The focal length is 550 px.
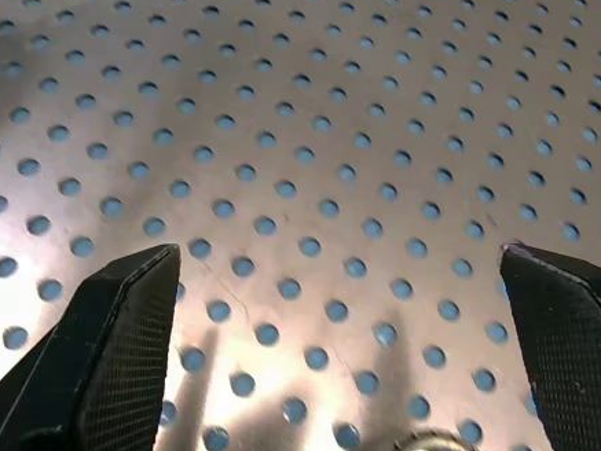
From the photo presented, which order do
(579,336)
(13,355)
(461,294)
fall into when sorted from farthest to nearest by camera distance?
(461,294) → (13,355) → (579,336)

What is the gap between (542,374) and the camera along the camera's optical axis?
0.090 metres

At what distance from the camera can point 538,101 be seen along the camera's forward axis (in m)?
0.210

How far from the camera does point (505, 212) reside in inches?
7.27

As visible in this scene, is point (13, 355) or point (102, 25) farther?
point (102, 25)

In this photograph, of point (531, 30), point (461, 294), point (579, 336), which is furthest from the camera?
point (531, 30)

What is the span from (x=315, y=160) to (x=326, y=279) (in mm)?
42

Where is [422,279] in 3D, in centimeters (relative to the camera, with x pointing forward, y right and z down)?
(16.9, 3.7, 1.7)

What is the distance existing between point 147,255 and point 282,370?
7.0 cm

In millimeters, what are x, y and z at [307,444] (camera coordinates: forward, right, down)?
(144, 2, 58)

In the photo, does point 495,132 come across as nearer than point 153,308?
No

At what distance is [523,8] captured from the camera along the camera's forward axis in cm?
23.3

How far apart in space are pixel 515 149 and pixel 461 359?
0.082 m

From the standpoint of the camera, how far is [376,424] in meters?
0.149

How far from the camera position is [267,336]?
0.509ft

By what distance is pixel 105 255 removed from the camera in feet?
0.517

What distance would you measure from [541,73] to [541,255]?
14.8 cm

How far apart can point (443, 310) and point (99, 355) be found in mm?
122

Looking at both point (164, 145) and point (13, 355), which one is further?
point (164, 145)

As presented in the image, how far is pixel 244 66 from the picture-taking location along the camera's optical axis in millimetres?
196

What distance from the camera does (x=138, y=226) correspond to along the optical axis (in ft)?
0.534

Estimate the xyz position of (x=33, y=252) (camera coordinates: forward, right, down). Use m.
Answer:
(0.154, -0.078, 0.008)

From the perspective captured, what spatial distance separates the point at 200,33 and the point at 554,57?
144 mm
